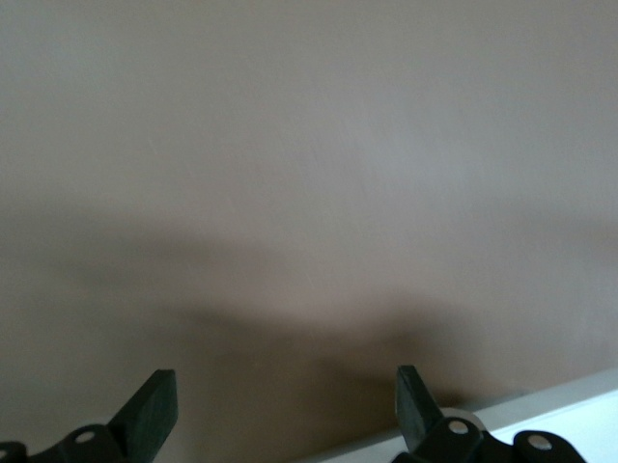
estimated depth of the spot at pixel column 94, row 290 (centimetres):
25.4
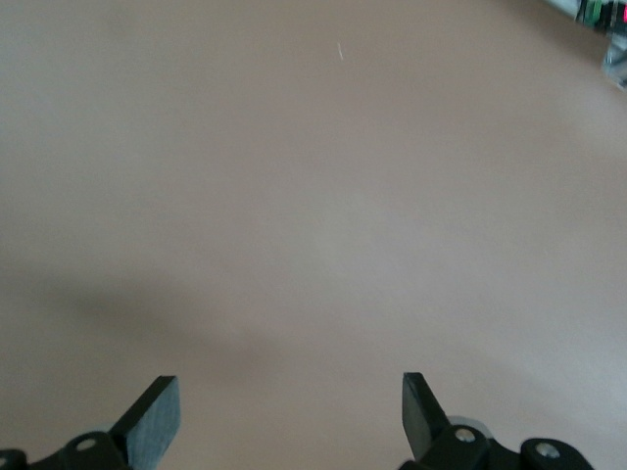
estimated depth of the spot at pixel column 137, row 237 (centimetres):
35.5
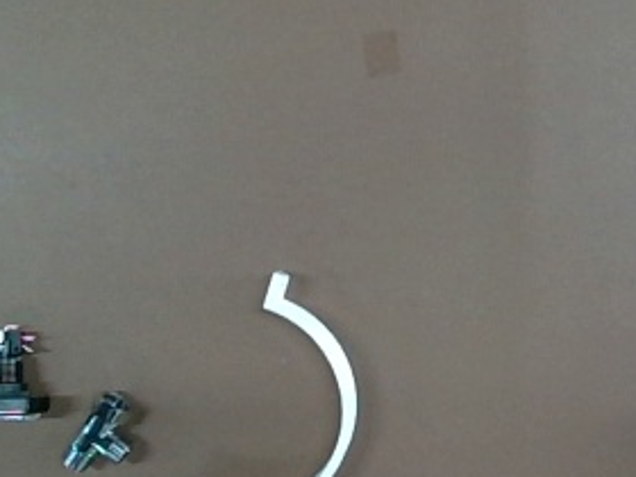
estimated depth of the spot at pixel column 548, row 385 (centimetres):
59.5
